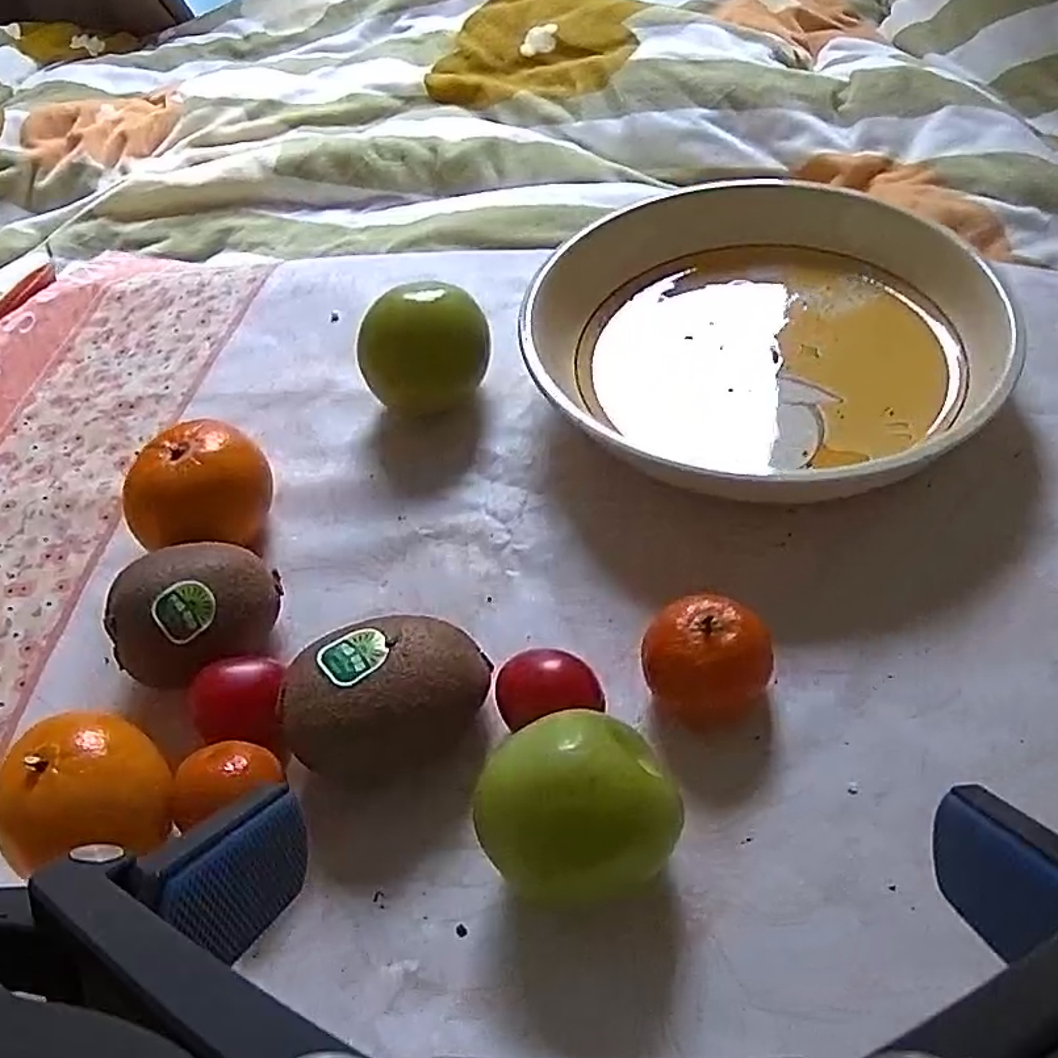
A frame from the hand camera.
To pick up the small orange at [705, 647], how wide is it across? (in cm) around 4.0 cm
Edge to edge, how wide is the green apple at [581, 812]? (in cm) around 5.1 cm
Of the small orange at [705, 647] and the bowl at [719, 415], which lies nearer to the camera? the small orange
